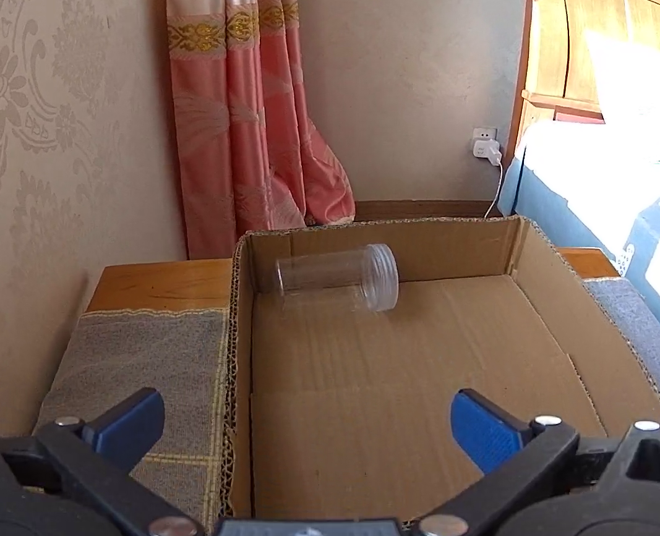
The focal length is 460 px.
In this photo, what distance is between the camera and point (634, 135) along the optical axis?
1097 mm

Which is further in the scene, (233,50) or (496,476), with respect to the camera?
(233,50)

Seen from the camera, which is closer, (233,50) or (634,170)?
(233,50)

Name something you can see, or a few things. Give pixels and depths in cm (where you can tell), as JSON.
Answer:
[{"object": "empty clear jar", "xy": [338, 279]}, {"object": "open cardboard box", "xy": [530, 265], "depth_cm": 38.1}, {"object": "pink curtain", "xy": [245, 73], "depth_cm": 73.3}]

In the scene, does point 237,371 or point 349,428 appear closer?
point 237,371

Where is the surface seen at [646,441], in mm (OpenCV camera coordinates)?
(67, 35, 75)

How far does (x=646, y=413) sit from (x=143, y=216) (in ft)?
2.134

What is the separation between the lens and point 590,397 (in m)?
0.289

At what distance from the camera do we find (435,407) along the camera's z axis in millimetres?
290

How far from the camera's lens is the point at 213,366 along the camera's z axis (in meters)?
0.334

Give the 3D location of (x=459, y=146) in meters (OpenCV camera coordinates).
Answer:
(0.429, -0.402, 1.454)

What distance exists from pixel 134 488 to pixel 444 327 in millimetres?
319

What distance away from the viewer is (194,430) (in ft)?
0.951

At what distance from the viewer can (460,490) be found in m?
0.243

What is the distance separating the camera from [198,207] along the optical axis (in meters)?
0.862

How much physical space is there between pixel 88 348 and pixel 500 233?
36.7cm

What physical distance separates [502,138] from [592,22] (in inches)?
20.47

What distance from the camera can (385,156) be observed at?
1.443 m
